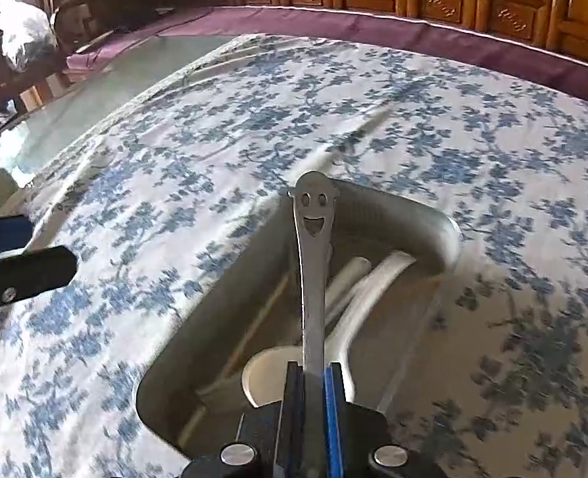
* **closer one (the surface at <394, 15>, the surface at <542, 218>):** the surface at <542, 218>
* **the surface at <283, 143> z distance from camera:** 0.434 m
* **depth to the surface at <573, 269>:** 0.274 m
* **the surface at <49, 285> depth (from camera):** 0.148 m
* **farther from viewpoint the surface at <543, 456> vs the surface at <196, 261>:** the surface at <196, 261>
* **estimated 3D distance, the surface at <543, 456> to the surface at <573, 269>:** 0.161 m
